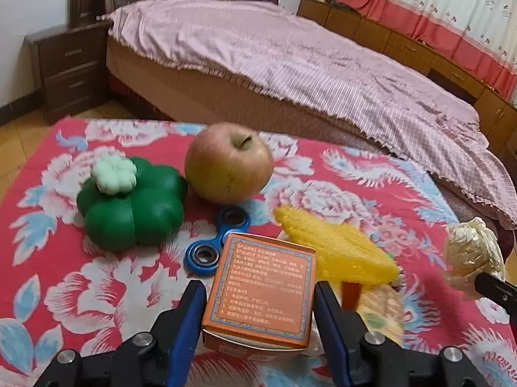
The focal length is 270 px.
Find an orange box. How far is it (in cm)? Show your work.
Pixel: (259, 307)
Edges: (212, 286), (311, 311)
Apparent size = √((311 - 212)² + (311 - 286)²) = 102 px
Physical size ≈ 4.2 cm
Distance = focal length × physical size / apparent size = 270 × 4.2 / 102 = 11.1 cm
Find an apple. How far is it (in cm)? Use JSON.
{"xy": [227, 163], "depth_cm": 20.1}
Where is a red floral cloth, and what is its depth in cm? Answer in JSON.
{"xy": [42, 291], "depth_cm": 14.7}
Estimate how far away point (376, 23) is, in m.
2.21
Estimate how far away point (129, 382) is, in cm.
5.6
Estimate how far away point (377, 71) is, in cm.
117.7
